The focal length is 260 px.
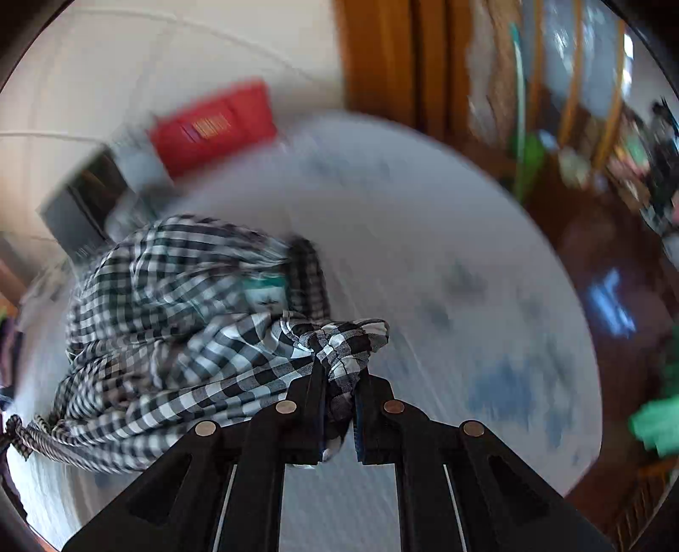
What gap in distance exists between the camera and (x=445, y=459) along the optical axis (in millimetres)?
62

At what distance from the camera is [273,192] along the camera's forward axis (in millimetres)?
390

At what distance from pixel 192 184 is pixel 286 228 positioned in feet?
1.04

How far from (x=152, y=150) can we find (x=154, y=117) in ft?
0.36

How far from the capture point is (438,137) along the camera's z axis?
2.664 ft

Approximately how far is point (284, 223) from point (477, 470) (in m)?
0.34

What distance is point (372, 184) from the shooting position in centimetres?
36.6

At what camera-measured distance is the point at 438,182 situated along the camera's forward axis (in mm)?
353

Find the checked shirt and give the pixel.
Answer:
(178, 306)

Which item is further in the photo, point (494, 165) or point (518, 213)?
point (494, 165)

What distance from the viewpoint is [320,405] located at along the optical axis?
0.08 m

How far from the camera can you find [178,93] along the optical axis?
1.622 ft

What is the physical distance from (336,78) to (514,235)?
769 millimetres

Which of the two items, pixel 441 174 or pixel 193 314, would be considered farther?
pixel 441 174

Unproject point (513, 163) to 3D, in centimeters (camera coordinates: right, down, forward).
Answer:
(67.0, -47.5, 74.3)

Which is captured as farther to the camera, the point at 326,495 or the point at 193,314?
the point at 193,314

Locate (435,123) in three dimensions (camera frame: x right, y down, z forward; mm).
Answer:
(353, -592, 760)

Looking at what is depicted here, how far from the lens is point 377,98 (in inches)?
26.17
